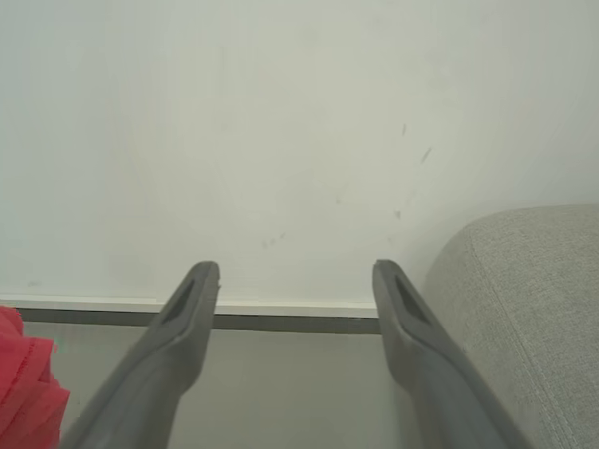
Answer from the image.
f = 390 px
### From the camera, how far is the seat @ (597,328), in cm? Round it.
~25 centimetres

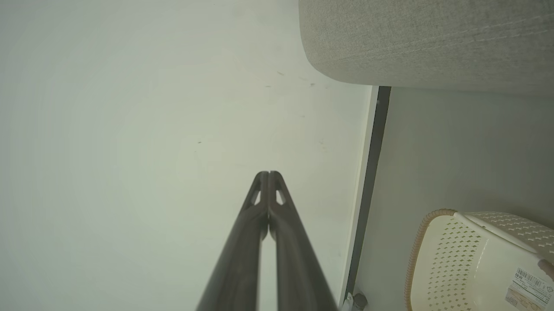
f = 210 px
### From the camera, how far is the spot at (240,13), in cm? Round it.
~51 centimetres

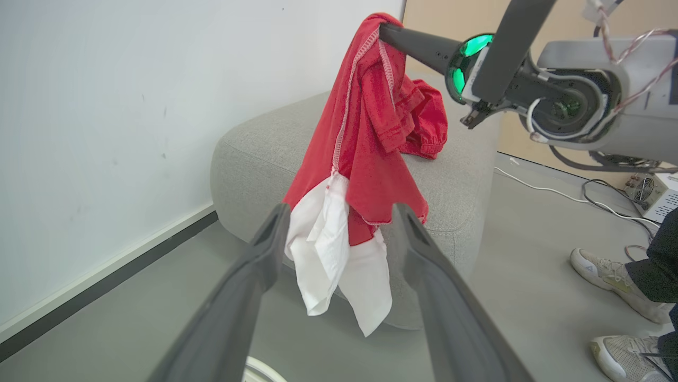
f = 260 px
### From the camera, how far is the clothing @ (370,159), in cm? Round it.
~26 centimetres

